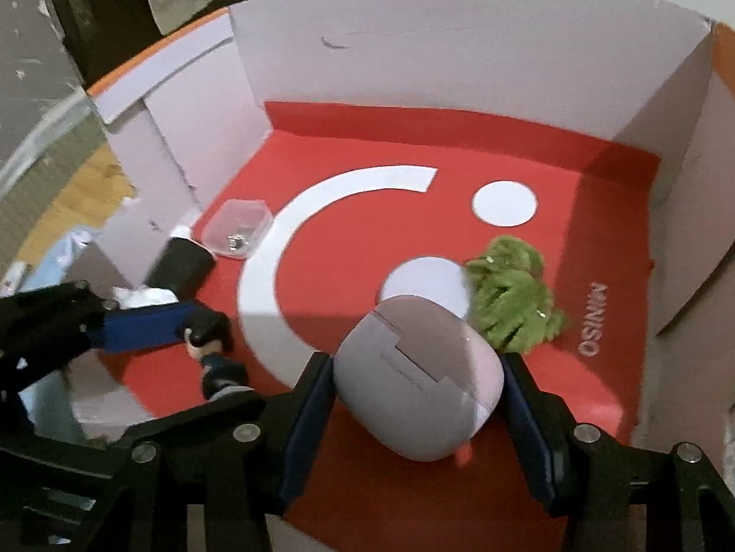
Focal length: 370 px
the box at (194,110) depth (from camera):
0.185 meters
the green fuzzy scrunchie at (513,313) len:
0.041 meters
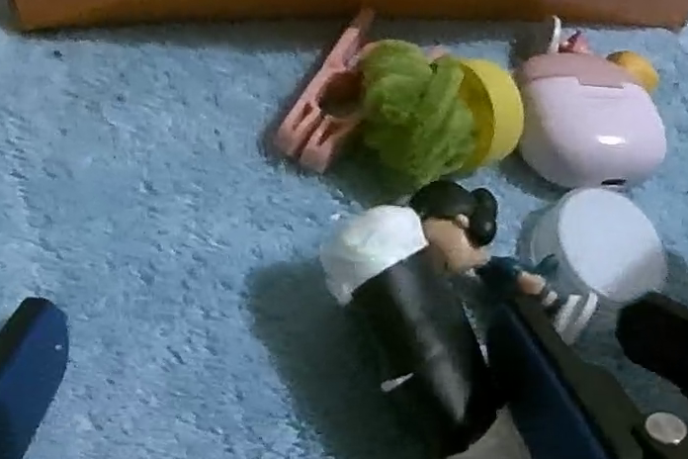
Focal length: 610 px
the pink clip at (311,135) depth (from camera):
0.157 meters
